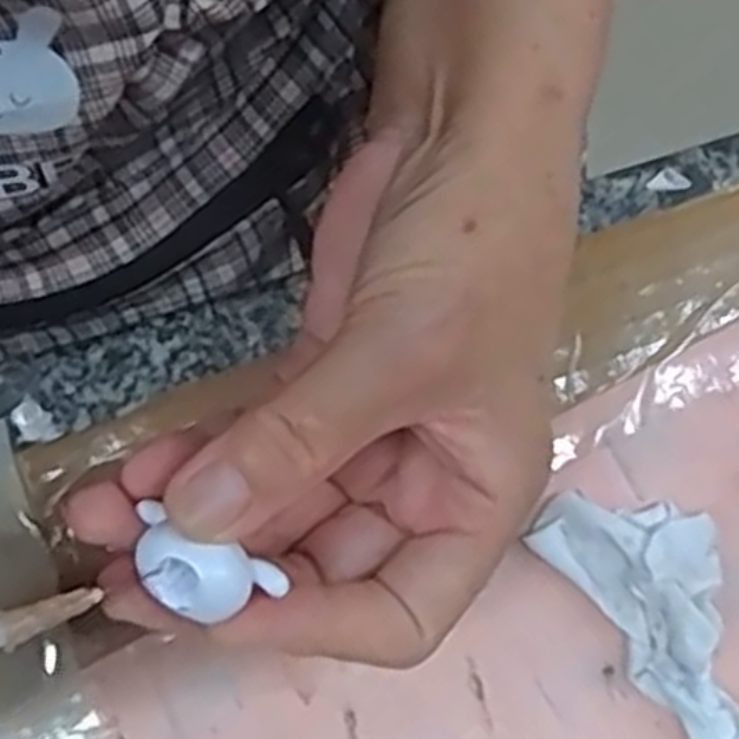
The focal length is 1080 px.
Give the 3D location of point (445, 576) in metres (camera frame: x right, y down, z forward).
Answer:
(0.017, 0.044, 0.236)

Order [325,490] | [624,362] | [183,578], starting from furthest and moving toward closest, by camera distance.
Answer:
[624,362] → [325,490] → [183,578]

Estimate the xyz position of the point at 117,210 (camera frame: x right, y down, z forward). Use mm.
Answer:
(-76, -48, 329)

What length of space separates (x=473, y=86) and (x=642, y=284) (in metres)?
0.081

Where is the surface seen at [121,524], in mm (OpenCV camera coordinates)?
(-50, 31, 225)

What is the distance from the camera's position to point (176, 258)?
0.344 meters

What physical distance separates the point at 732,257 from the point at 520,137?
9.1cm

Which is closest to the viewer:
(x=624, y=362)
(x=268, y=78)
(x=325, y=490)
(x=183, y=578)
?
(x=183, y=578)

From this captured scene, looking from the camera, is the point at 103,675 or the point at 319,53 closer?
the point at 103,675

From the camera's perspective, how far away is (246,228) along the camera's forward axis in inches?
13.77

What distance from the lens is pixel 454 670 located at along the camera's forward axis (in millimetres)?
279

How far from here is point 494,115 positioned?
0.765ft

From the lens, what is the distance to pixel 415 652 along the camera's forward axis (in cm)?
23.5

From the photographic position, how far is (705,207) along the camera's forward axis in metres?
0.296

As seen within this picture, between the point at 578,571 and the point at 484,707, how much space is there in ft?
0.136

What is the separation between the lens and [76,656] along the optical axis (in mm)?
283

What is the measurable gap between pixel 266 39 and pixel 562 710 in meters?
0.208

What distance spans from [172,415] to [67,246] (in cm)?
7.3

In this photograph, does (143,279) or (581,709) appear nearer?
(581,709)

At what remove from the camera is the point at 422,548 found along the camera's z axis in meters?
0.240

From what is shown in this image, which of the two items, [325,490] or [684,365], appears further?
[684,365]

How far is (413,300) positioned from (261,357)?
3.60 inches

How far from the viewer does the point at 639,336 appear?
11.32 inches
